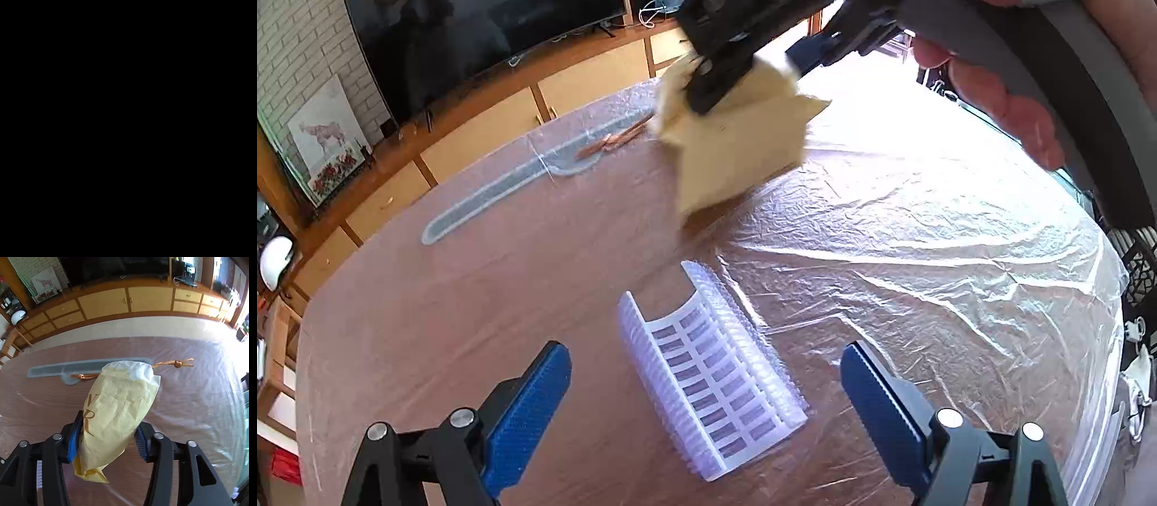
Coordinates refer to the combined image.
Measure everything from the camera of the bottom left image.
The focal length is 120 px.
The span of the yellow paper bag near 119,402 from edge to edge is 2.0 inches.
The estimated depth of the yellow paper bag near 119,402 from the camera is 3.8 inches.
